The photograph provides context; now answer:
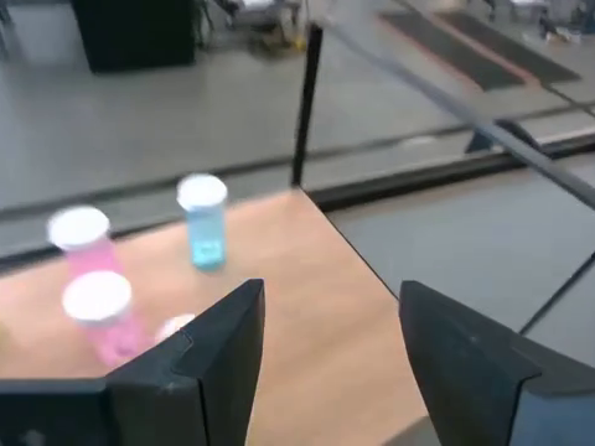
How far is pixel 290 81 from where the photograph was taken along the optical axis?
2.440 meters

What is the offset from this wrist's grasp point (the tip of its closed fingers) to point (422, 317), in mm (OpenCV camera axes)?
(18, 1, -18)

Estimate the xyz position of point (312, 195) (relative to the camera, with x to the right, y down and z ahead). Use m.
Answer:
(0.015, -0.027, 0.392)

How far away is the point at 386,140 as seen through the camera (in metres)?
2.053

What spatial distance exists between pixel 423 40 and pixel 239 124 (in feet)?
6.082

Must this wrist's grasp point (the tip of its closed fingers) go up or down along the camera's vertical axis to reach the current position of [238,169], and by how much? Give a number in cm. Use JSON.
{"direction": "up", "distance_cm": 25.9}

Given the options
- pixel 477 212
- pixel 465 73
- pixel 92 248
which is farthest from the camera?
pixel 465 73

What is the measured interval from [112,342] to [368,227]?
25.5 cm

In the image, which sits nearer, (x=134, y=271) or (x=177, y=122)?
(x=134, y=271)

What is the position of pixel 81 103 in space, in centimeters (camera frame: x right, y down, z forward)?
(-109.5, -60.6, 202.6)

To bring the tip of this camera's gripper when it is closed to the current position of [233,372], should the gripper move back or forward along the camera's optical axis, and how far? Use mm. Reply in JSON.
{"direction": "back", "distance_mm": 37}

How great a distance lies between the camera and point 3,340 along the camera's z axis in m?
0.227

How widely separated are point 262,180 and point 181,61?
112.3cm

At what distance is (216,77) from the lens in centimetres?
237.9

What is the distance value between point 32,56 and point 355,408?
2814 millimetres

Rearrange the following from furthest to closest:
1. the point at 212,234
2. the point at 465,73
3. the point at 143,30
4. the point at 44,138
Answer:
the point at 465,73 → the point at 143,30 → the point at 44,138 → the point at 212,234

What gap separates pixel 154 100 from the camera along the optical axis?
2112 millimetres

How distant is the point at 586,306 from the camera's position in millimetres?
346

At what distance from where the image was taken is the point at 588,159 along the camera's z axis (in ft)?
1.707

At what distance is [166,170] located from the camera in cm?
172.6

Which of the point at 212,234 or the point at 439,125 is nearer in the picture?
the point at 212,234

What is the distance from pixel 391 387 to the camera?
0.230 m

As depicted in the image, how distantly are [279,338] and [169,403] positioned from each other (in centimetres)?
20.4

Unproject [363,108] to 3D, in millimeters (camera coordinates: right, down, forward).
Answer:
(372, -642, 2256)

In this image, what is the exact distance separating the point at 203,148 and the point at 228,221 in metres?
1.634

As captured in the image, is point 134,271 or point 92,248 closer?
point 92,248

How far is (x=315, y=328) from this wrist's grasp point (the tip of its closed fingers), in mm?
150
